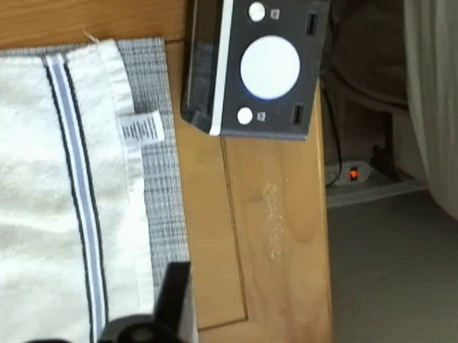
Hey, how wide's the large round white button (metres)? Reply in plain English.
The real-world width of the large round white button is close to 0.039 metres.
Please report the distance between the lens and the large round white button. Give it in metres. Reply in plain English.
Along the camera's viewing axis, the large round white button is 0.342 metres out.
